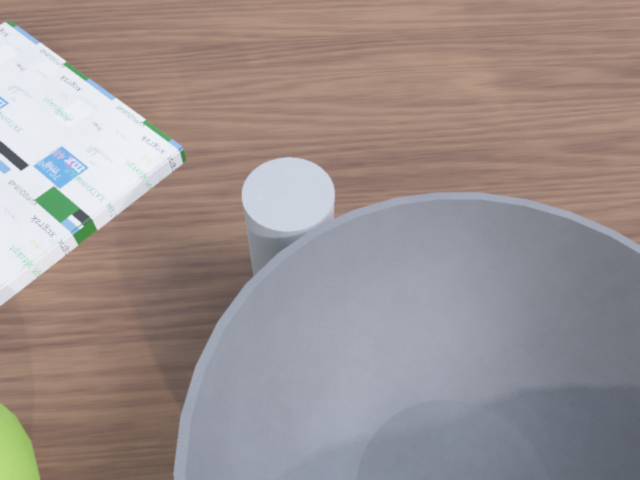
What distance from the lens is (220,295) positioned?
0.274m

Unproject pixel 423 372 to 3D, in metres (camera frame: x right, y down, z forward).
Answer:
(0.039, 0.050, 0.249)

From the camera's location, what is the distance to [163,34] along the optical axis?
0.364 metres

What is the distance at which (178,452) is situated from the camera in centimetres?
17.4

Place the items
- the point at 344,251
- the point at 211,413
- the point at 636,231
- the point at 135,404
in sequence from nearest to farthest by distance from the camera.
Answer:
the point at 211,413 → the point at 344,251 → the point at 135,404 → the point at 636,231

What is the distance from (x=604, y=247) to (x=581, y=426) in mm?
66

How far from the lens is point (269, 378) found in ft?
0.722

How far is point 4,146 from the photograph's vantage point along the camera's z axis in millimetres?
306

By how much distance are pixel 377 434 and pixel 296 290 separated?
0.064 metres

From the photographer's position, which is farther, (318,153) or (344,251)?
(318,153)

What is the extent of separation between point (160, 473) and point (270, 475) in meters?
0.046

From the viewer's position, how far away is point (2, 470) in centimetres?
18.3

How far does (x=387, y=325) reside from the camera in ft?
0.805

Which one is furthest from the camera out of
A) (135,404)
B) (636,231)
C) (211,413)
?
(636,231)

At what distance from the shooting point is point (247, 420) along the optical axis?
8.28 inches

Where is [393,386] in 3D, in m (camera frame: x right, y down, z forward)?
(0.028, 0.055, 0.246)

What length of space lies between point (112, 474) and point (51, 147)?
0.508ft

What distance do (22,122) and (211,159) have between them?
0.092 m

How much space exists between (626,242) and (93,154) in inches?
8.97

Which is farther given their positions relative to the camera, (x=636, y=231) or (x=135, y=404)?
(x=636, y=231)

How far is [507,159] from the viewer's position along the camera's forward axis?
0.317 m

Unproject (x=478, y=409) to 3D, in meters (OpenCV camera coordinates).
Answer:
(0.059, 0.063, 0.244)

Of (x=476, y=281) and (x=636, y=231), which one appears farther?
(x=636, y=231)
